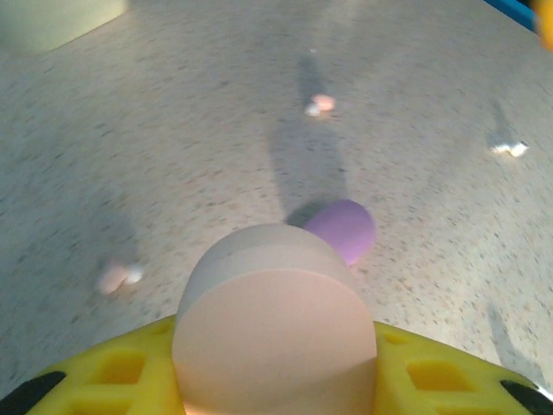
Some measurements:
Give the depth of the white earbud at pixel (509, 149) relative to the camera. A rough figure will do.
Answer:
~14 inches
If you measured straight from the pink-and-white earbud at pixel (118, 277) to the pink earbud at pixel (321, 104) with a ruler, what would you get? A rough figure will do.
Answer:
~8 inches
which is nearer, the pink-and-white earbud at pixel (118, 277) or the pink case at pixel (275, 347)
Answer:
the pink case
